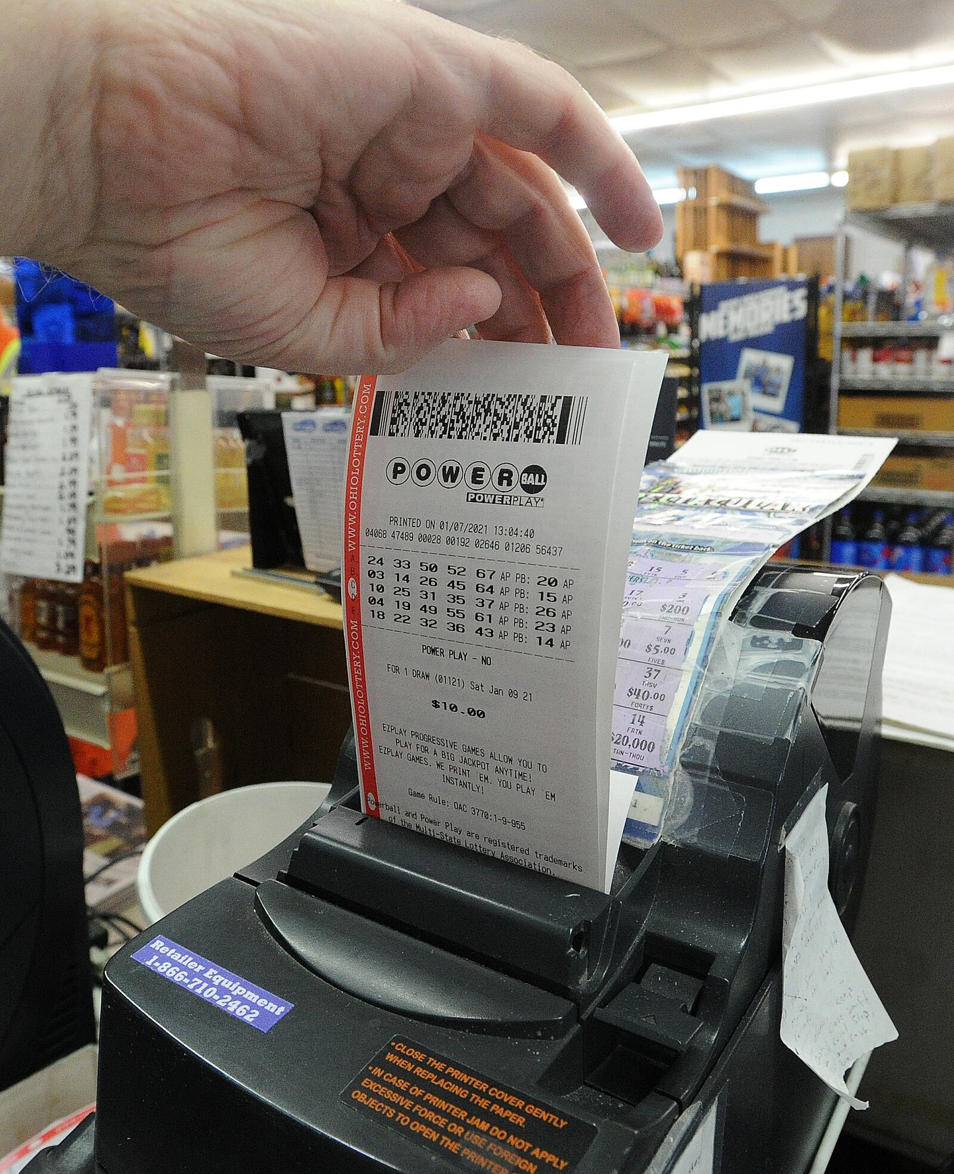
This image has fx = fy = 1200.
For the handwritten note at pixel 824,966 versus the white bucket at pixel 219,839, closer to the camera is the handwritten note.
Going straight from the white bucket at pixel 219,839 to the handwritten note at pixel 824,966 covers 45.4 centimetres.
